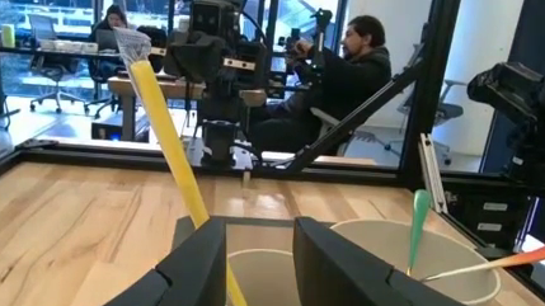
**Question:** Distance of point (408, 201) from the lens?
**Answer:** 0.762 m

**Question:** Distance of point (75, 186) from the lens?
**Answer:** 0.652 m

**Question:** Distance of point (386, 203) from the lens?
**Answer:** 0.742 m

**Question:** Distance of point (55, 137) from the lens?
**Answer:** 0.846 m

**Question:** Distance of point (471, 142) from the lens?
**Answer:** 3.750 m

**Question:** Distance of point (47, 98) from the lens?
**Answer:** 3.664 m

